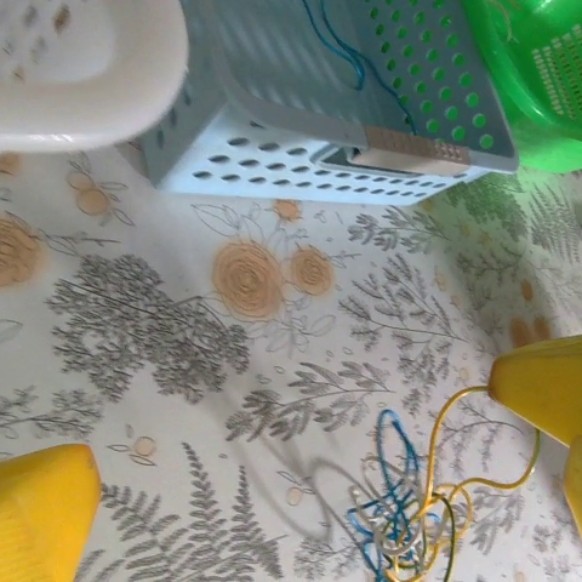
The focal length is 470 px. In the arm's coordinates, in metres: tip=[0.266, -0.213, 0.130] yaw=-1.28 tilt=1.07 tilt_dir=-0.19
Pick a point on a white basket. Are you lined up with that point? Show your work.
White basket: pixel (117, 57)
Spot straight below the gripper: (132, 488)
Offset right in the image ≈ -0.054 m
Offset up in the image ≈ 0.083 m
Image right, in the arm's axes = (cos(yaw), sin(yaw)) = (cos(-1.28), sin(-1.28)) = (0.287, -0.958)
Image up, in the arm's axes = (-sin(yaw), cos(yaw)) = (0.958, 0.287)
Move = offset right * image right + offset up * image up = -0.054 * (0.287, -0.958) + 0.083 * (0.958, 0.287) = (0.064, 0.076) m
New position = tip + move = (0.266, -0.213) + (0.064, 0.076) = (0.330, -0.137) m
Distance to move = sqrt(0.064^2 + 0.076^2) = 0.099 m
Lined up (within 0.02 m)? 0.099 >= 0.02, so no
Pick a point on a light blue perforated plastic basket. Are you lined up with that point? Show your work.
Light blue perforated plastic basket: pixel (270, 118)
Spot straight below the gripper: (132, 488)
Offset right in the image ≈ -0.002 m
Offset up in the image ≈ 0.110 m
Image right, in the arm's axes = (cos(yaw), sin(yaw)) = (cos(-1.28), sin(-1.28)) = (0.287, -0.958)
Image up, in the arm's axes = (-sin(yaw), cos(yaw)) = (0.958, 0.287)
Move = offset right * image right + offset up * image up = -0.002 * (0.287, -0.958) + 0.110 * (0.958, 0.287) = (0.105, 0.033) m
New position = tip + move = (0.266, -0.213) + (0.105, 0.033) = (0.371, -0.180) m
Distance to move = sqrt(0.105^2 + 0.033^2) = 0.110 m
Lined up (within 0.02 m)? 0.110 >= 0.02, so no
